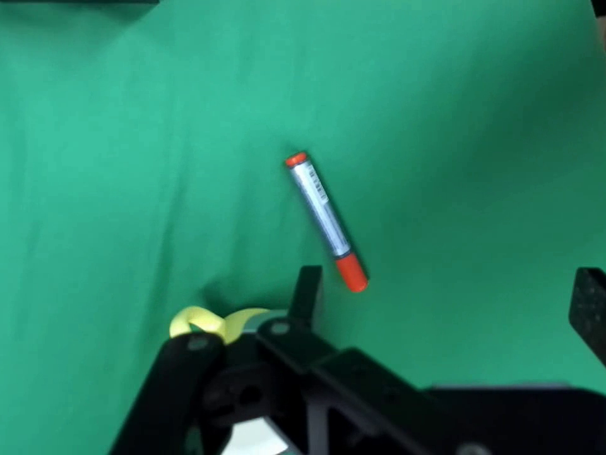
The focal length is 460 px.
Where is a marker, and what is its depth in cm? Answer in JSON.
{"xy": [303, 172], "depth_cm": 36.0}
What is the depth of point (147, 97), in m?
0.342
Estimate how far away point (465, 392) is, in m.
0.097
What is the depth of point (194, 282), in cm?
38.7
